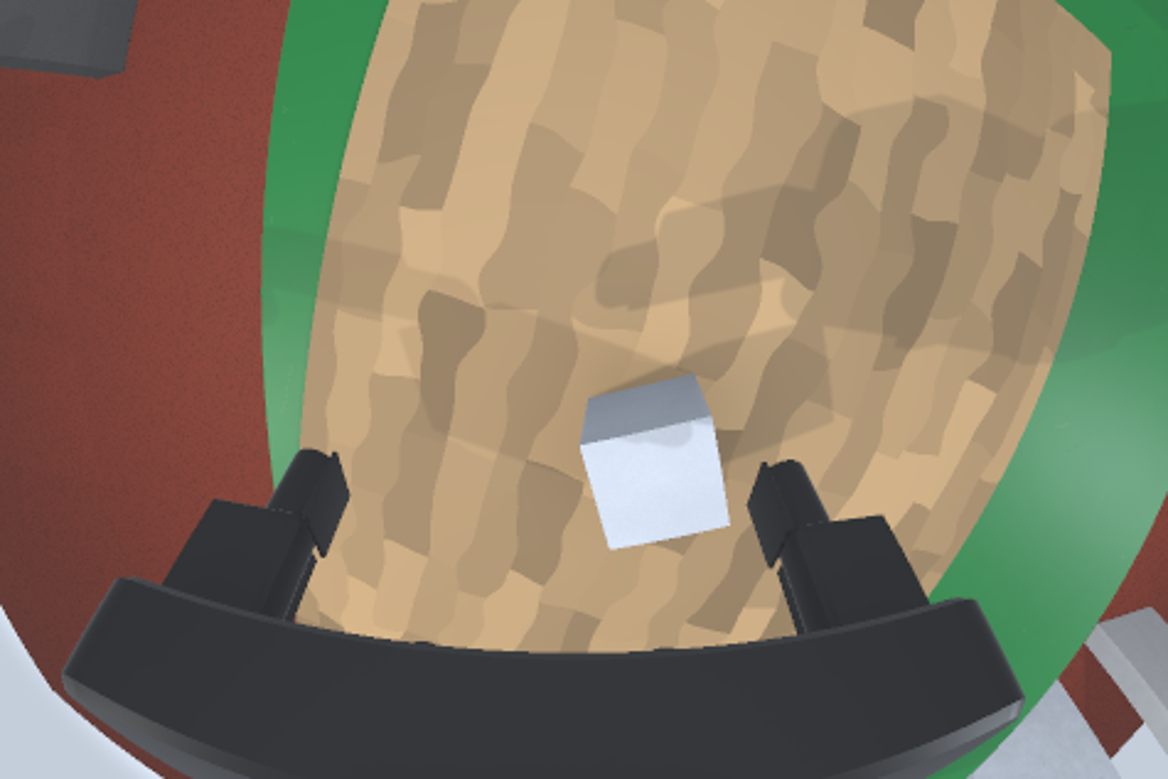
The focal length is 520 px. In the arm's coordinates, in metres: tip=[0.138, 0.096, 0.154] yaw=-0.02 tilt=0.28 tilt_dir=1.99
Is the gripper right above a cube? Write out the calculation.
Cube: at (655, 463)
Going straight down, the gripper lands at: (572, 396)
Gap right in the image: about 0.027 m
Gap up in the image: about -0.004 m
Image right, in the arm's axes = (cos(yaw), sin(yaw)) = (cos(-0.02), sin(-0.02)) = (1.000, -0.020)
Image up, in the arm's axes = (-sin(yaw), cos(yaw)) = (0.020, 1.000)
Move = gap right * image right + gap up * image up = 0.027 * (1.000, -0.020) + (-0.004) * (0.020, 1.000) = (0.027, -0.005) m
Target = tip + move = (0.138, 0.096) + (0.027, -0.005) = (0.165, 0.091) m
Length of the move = sqrt(0.027^2 + (-0.005)^2) = 0.027 m
Lined up (within 0.02 m)? 0.027 >= 0.02, so no
